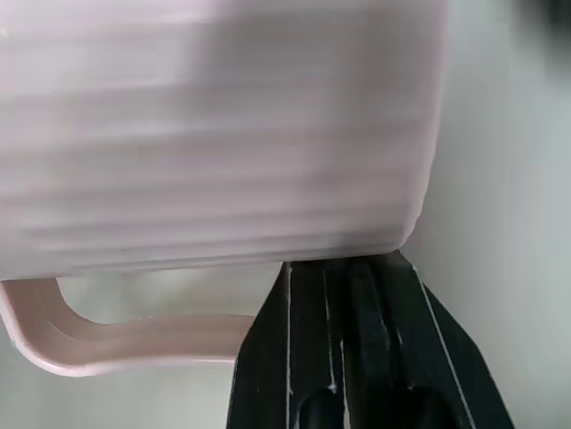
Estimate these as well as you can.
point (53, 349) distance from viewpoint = 9.1 centimetres
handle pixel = (111, 339)
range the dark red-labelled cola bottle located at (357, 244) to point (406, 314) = not in this picture
